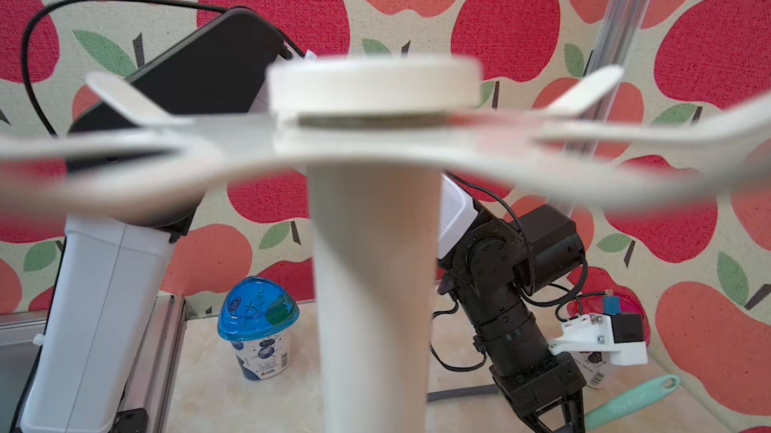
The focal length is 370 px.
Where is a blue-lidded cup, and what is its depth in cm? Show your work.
Position in the image: (261, 311)
Endpoints: (245, 377), (266, 279)
Span in pixels = √((266 - 245)² + (377 - 279)²) = 100 px
Physical span ≈ 12.7 cm
Distance = focal length × physical span / span in pixels = 370 × 12.7 / 100 = 47.0 cm
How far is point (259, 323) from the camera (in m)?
0.448
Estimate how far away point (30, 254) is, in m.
0.541
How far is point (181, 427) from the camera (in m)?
0.445
